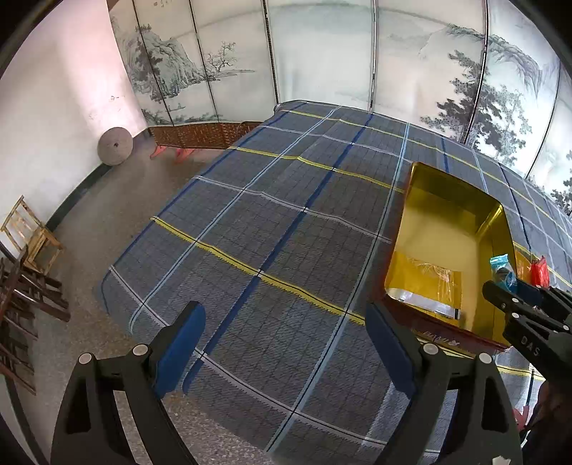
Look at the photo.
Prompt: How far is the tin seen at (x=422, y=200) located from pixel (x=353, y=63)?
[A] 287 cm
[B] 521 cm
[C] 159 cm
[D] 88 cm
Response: [D] 88 cm

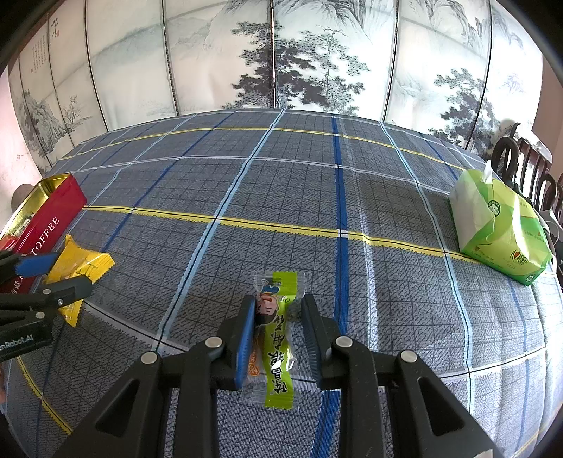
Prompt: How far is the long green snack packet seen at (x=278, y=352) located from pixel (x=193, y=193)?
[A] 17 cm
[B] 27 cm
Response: [A] 17 cm

